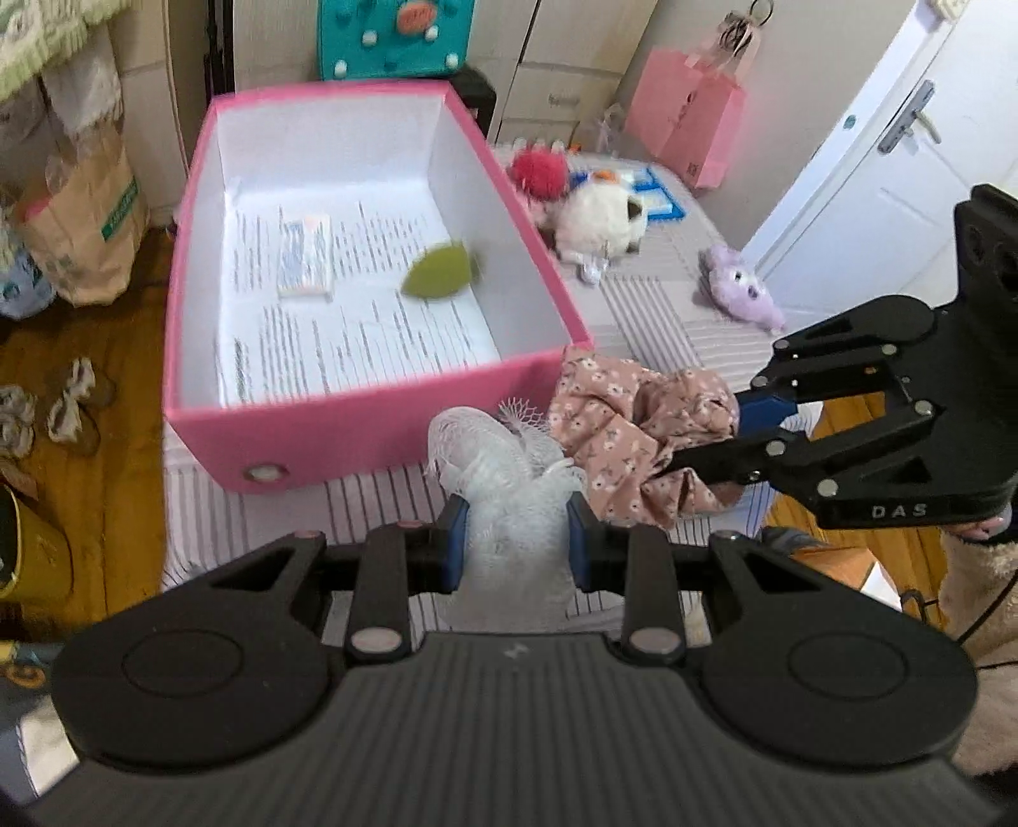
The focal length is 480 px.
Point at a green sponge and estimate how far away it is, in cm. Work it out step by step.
Position in the image: (439, 274)
Endpoints: (405, 280), (471, 265)
Apparent size = √((471 − 405)² + (280 − 265)²) = 68 px
Physical size ≈ 5.2 cm
Depth = focal length × physical size ÷ apparent size = 480 × 5.2 ÷ 68 = 36.7 cm
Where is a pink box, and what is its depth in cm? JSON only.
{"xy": [277, 415], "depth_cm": 18.2}
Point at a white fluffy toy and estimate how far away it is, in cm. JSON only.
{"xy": [602, 219], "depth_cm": 39.1}
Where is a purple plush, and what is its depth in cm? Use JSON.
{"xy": [737, 288], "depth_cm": 43.7}
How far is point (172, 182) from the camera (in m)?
0.960
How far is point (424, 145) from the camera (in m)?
0.396
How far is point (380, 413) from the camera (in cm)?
21.4
